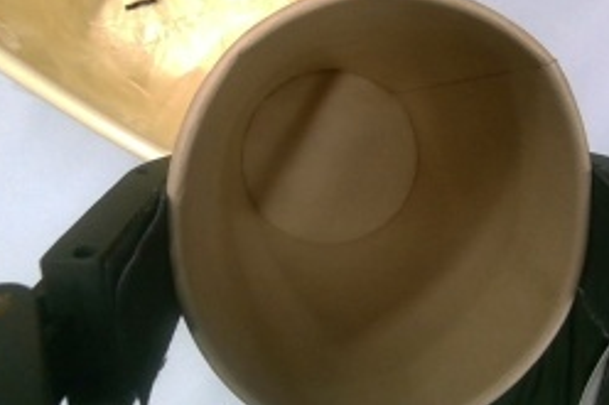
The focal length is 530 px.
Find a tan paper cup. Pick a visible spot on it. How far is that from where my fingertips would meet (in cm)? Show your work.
Where the fingertips would meet: at (377, 183), depth ≈ 11.2 cm
Tan paper cup: at (381, 165), depth ≈ 15.9 cm
Forward = object depth - fingertip depth = 15.9 - 11.2 = 4.7 cm
Right of the fingertips ≈ 0.6 cm
Down from the fingertips ≈ -0.2 cm
Total distance = √(forward² + right² + down²) = √(4.7² + 0.6² + (-0.2)²) = 4.7 cm
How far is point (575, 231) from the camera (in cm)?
7.9
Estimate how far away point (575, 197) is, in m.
0.079
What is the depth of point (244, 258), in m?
0.111
